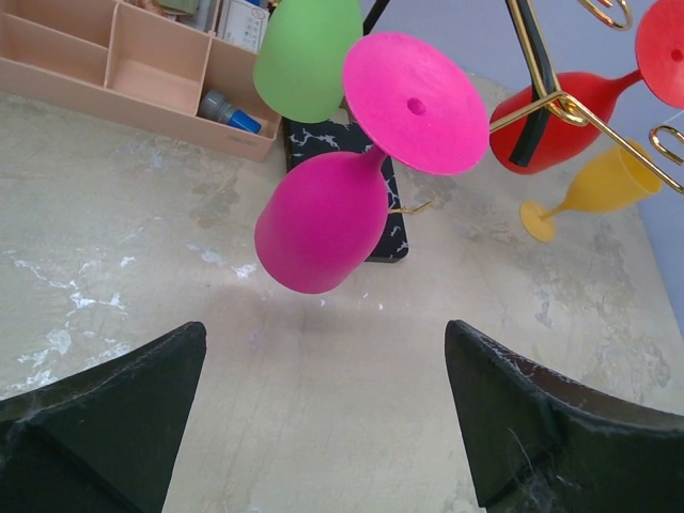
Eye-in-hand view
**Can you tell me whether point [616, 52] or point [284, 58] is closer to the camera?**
Checking point [616, 52] against point [284, 58], the one with less depth is point [284, 58].

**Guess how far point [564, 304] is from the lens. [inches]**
In this image, the depth of point [564, 304] is roughly 24.5 inches.

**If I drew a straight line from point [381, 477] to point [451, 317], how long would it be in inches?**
Taking depth into account, point [381, 477] and point [451, 317] are 8.0 inches apart.

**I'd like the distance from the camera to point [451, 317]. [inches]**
The camera's distance to point [451, 317] comes out to 20.2 inches.

